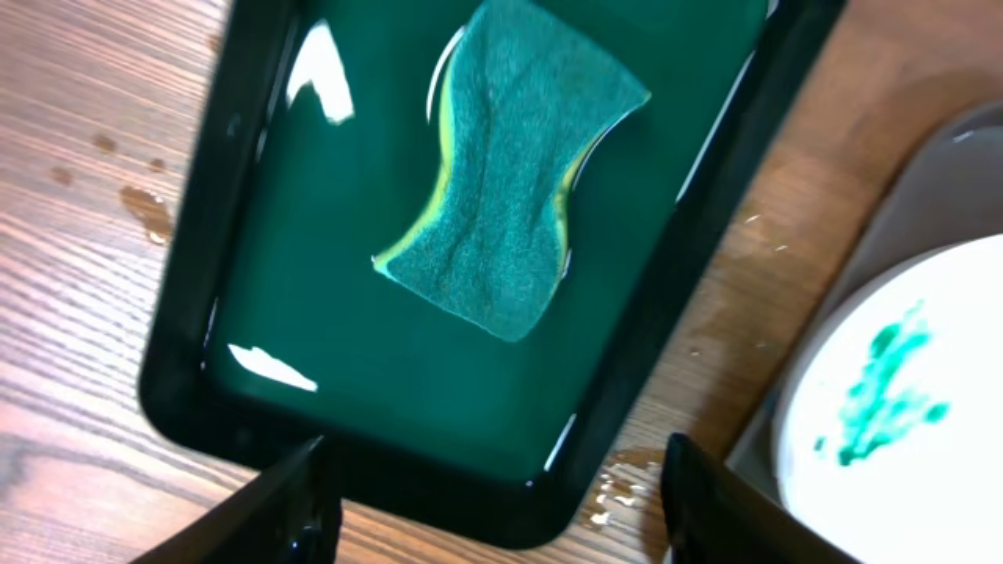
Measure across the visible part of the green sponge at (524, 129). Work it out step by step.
Real span ≈ 10.9 cm
Edge pixels: (439, 304), (573, 30)
Span in the image = sqrt((573 - 439)^2 + (304 - 30)^2) = 305 px
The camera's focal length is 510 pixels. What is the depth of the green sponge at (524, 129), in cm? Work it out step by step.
Distance from the camera = focal length * real span / span in the image = 510 * 10.9 / 305 = 18.2 cm
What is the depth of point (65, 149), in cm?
21.0
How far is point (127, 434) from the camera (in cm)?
24.8
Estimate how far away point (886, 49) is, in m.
0.207
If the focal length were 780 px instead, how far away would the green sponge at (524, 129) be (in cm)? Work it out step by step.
Distance from the camera = focal length * real span / span in the image = 780 * 10.9 / 305 = 27.9 cm
